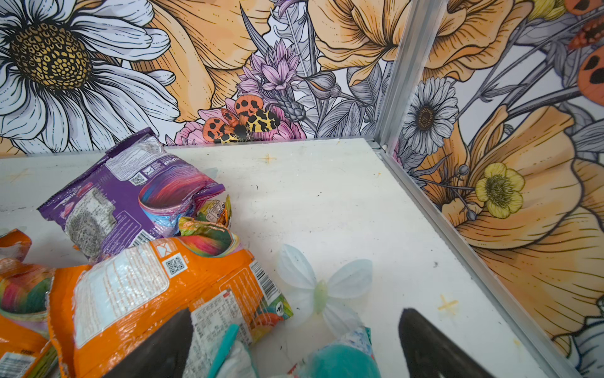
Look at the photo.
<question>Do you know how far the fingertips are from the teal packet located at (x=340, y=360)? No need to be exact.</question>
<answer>7 centimetres in a straight line.</answer>
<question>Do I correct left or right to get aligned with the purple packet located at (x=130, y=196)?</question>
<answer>It's left for the purple packet located at (x=130, y=196).</answer>
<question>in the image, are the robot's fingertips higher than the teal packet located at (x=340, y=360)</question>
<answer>Yes.</answer>
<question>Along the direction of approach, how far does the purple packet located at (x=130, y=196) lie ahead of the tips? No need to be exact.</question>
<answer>Approx. 12 centimetres.</answer>
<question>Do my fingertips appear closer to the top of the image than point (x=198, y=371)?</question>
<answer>Yes.</answer>
